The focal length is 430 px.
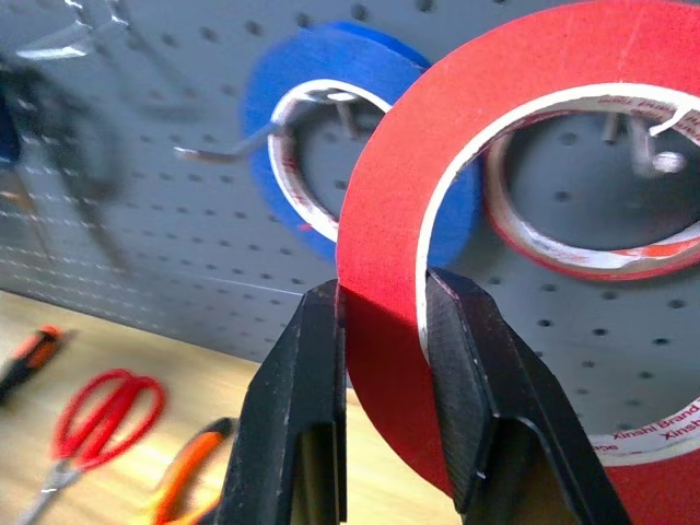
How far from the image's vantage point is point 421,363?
3.59 inches

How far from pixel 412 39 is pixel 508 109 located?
0.084 m

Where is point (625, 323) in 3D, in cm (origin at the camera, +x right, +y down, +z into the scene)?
(13.1, 2.8, 20.0)

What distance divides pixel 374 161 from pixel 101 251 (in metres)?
0.351

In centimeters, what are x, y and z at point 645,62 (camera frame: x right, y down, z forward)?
(5.8, -3.9, 8.2)

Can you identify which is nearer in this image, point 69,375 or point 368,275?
point 368,275

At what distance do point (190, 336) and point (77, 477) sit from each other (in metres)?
0.137

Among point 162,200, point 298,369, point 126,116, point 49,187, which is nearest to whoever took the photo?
point 298,369

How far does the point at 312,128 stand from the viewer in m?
0.195

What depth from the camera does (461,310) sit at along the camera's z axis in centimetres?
7.7

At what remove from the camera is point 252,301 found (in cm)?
32.1

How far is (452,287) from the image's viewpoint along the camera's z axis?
0.280ft

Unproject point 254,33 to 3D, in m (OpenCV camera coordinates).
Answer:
(-0.038, -0.098, 0.182)

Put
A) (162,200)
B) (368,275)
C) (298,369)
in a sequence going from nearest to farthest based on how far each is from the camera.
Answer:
(298,369)
(368,275)
(162,200)

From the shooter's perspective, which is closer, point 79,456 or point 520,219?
point 520,219

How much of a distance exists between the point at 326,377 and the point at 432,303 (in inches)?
1.31

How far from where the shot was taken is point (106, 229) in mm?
342

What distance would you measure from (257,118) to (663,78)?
156mm

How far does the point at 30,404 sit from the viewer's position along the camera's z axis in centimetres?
40.2

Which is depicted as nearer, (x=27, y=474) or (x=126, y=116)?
(x=126, y=116)

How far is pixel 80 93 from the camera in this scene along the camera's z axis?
0.821ft

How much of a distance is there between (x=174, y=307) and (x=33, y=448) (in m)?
0.164

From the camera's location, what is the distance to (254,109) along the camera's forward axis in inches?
7.70
